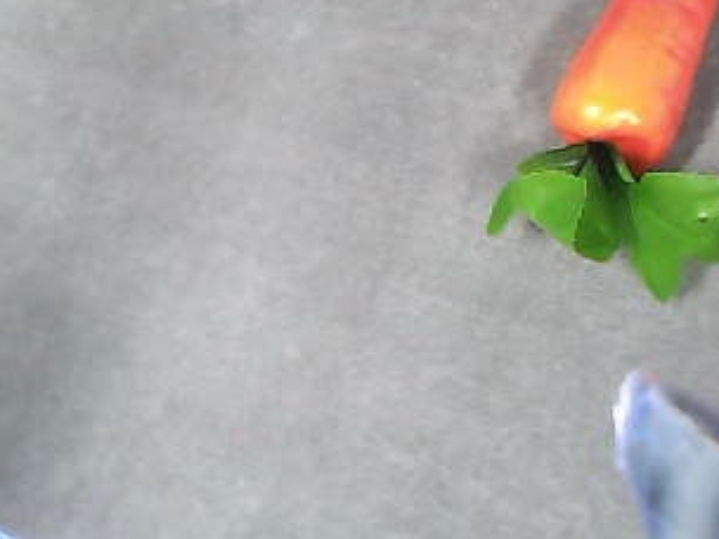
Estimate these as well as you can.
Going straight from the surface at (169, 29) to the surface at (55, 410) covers 160 mm.
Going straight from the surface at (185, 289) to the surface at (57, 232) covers 62 mm.
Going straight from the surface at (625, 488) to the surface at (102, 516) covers 174 mm.
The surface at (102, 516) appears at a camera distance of 373 mm.
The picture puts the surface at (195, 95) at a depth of 417 mm.
